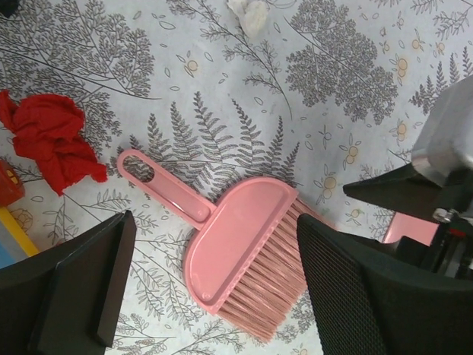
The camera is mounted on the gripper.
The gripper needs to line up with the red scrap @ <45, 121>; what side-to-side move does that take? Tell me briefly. Roughly 9.9 cm to the left.
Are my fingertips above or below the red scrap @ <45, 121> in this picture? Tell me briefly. The fingertips appear below the red scrap @ <45, 121> in the picture.
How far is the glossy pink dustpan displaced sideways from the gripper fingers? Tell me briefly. Roughly 1.6 cm to the right.
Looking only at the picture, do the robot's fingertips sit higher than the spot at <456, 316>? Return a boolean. True.
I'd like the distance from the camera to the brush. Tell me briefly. 26.4 cm from the camera.
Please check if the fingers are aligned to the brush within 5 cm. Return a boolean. false
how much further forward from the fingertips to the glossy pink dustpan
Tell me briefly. 5.7 cm ahead.
